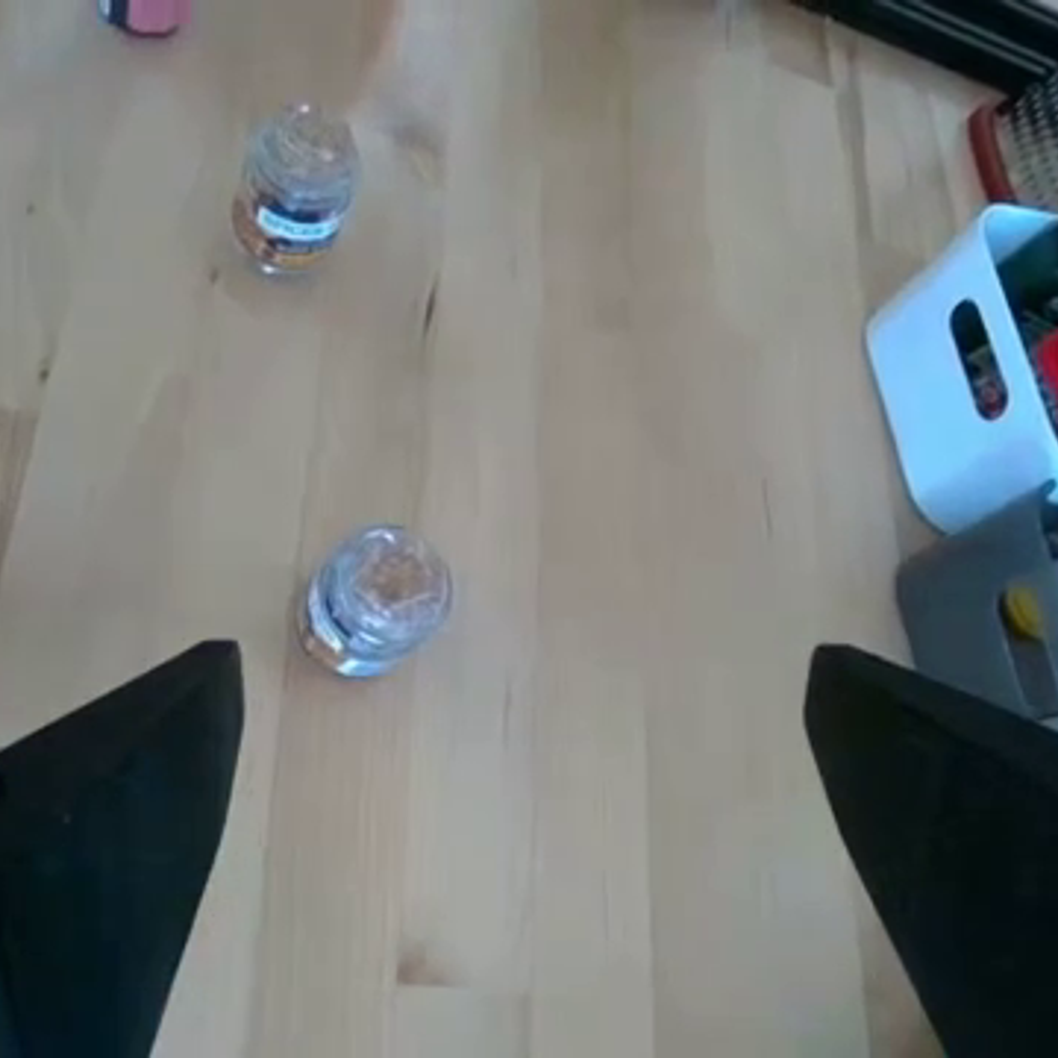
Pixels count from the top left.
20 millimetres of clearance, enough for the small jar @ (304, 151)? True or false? false
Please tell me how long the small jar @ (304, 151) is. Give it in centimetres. around 6.2 centimetres
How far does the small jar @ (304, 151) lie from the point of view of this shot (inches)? around 13.0 inches
